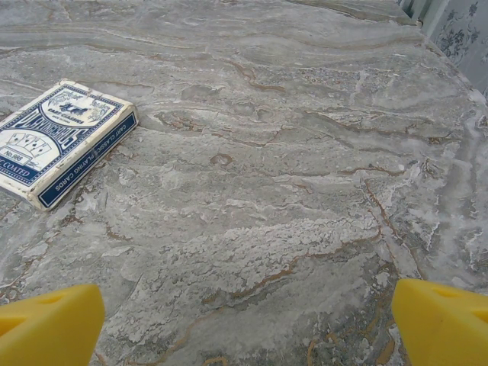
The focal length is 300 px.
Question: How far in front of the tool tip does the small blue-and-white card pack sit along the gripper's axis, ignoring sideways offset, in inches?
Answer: 4.4

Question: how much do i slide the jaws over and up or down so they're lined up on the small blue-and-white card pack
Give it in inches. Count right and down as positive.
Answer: -4.7, -0.7

